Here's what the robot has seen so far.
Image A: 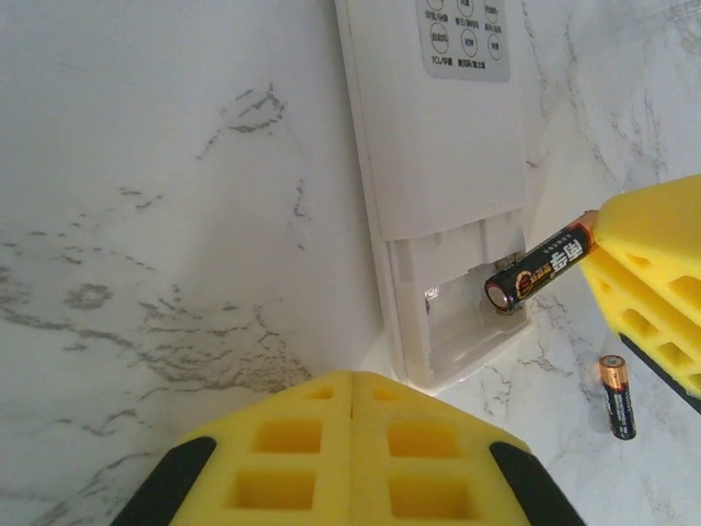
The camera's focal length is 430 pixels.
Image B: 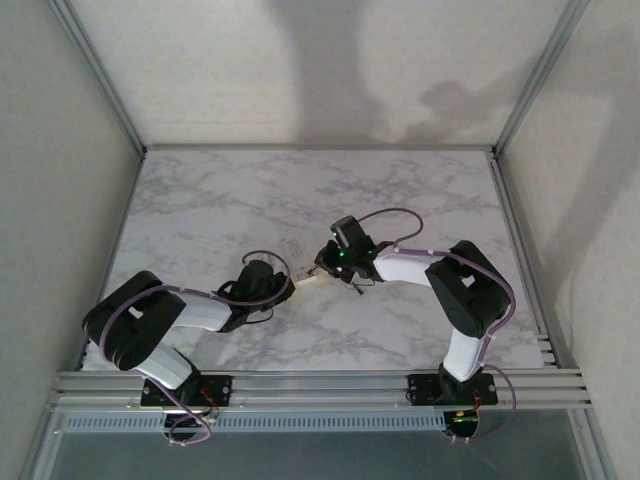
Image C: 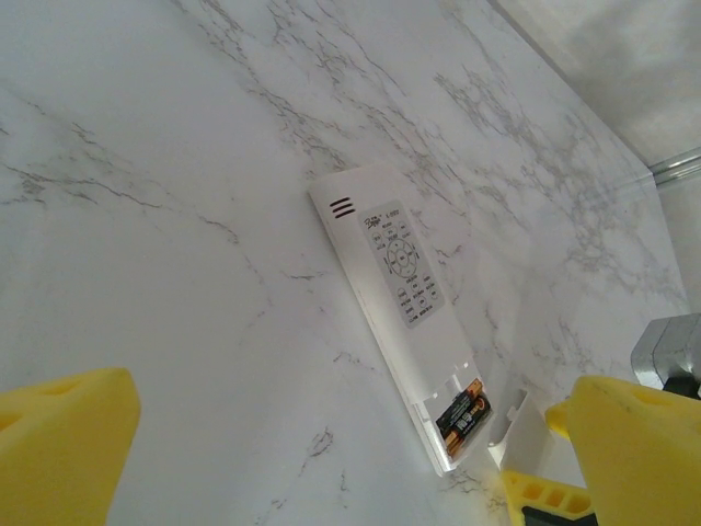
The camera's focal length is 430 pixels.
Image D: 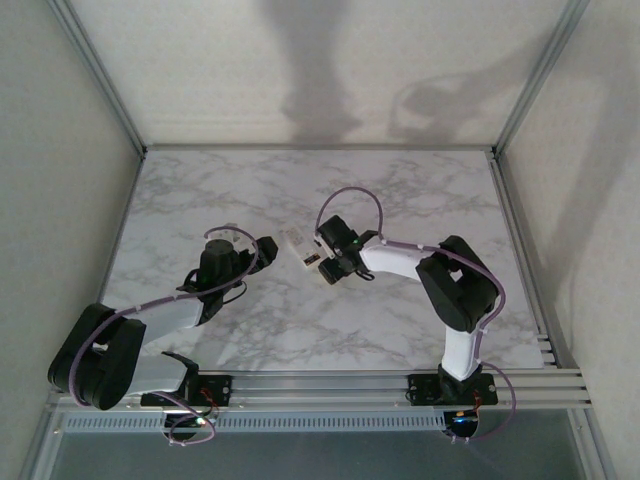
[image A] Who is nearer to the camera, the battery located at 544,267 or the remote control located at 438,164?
remote control
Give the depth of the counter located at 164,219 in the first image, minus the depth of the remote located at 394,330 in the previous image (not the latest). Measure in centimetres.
-12.9
